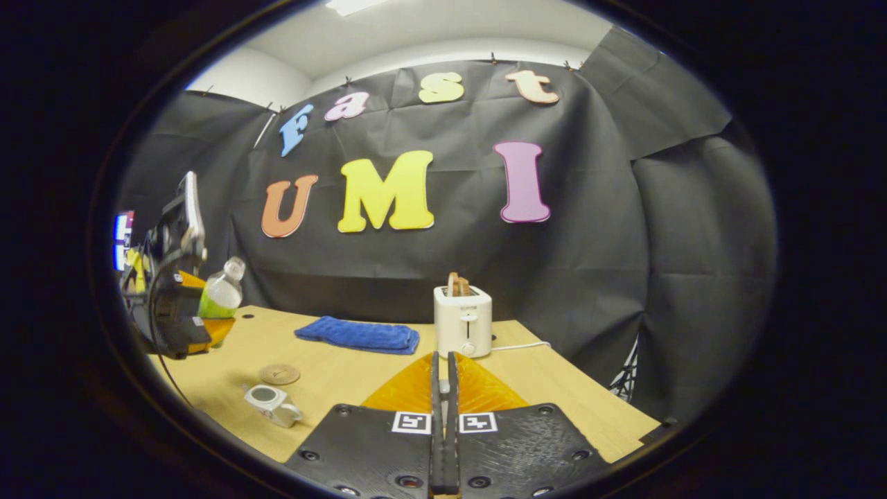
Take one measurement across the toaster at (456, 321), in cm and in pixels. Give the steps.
True size ~ 12.3 cm
Endpoints: (434, 321), (490, 321)
Size in pixels = 490 - 434 = 56 px
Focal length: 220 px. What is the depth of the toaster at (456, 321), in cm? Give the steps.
Depth = focal length * true size / size in pixels = 220 * 12.3 / 56 = 48.3 cm
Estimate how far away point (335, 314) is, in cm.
72.8
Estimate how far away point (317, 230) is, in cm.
73.9
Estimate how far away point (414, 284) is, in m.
0.696
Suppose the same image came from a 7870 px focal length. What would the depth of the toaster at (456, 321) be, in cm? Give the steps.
Depth = focal length * true size / size in pixels = 7870 * 12.3 / 56 = 1728.6 cm
